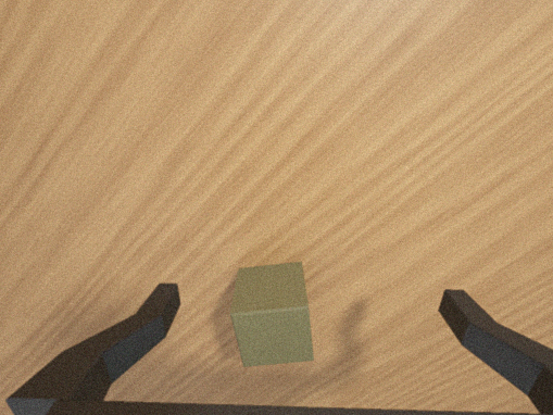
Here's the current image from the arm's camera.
Tell me the distance from the viewpoint to the block located at (272, 315).

13.6 cm

In this picture, how far from the camera is the spot at pixel (127, 38)?

12.1 cm

Does the spot at pixel (452, 354) fall at a range of less than 40 cm from the camera?

yes

hey which is further back, the spot at pixel (478, 5) or the spot at pixel (489, 166)

the spot at pixel (489, 166)

